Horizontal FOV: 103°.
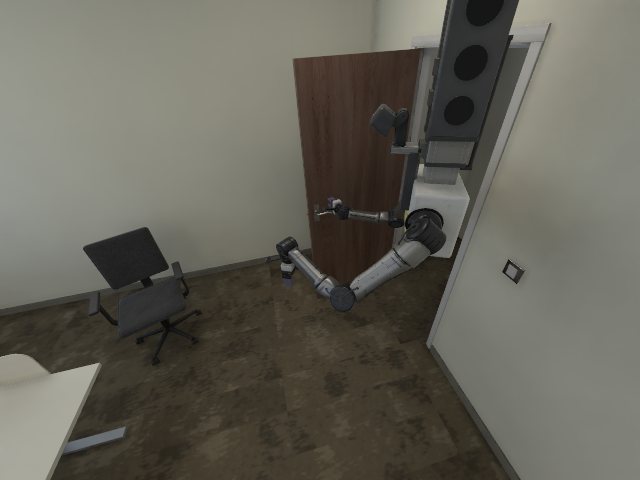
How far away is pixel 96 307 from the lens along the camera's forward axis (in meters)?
1.78

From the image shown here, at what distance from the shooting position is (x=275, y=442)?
1657 mm

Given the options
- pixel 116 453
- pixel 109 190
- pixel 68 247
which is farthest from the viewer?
pixel 68 247

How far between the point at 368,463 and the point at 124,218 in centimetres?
276.1

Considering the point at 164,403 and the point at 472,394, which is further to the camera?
the point at 164,403

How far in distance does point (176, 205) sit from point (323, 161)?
1557mm

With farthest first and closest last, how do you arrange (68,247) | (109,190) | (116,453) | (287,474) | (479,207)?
(68,247) → (109,190) → (116,453) → (287,474) → (479,207)

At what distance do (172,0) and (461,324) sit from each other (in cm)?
281.1

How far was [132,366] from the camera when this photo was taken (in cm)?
212.5

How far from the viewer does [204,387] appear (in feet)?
6.42

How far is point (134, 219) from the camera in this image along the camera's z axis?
2410mm

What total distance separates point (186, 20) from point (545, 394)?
2965 mm

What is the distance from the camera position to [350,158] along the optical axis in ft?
5.92

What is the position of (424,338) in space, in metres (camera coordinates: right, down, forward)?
(0.891, 0.840, 2.175)

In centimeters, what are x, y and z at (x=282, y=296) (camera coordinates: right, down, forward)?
(-38.8, 58.4, 263.6)

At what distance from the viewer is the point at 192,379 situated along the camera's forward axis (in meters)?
2.01

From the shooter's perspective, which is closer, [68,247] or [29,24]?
[29,24]

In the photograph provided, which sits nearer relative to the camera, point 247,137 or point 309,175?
point 309,175

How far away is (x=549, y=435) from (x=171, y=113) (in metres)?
3.04

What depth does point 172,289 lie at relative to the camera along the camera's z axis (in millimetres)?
2159

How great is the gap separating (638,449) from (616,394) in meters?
0.17

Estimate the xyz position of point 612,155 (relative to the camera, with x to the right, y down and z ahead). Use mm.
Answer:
(896, -259, 781)

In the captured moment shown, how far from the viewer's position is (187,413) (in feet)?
5.97
